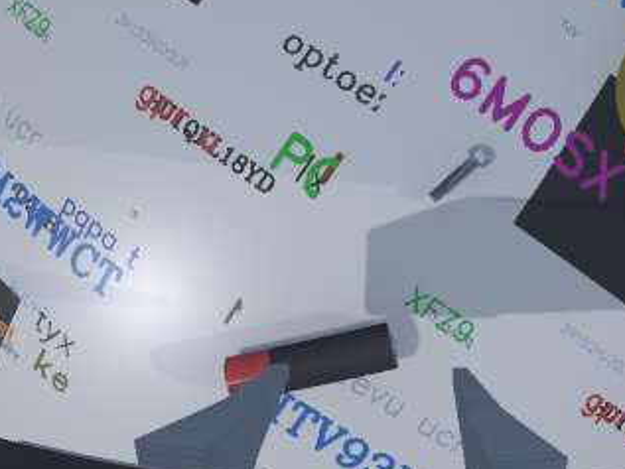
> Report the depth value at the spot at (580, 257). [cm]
20.9 centimetres.
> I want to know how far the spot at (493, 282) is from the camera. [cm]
21.4 centimetres.
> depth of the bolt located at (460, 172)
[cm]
20.7 centimetres.
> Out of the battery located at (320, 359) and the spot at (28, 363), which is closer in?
The battery located at (320, 359).
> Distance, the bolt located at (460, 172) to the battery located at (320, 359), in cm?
8.7 centimetres.
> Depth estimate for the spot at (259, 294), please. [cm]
22.6 centimetres.
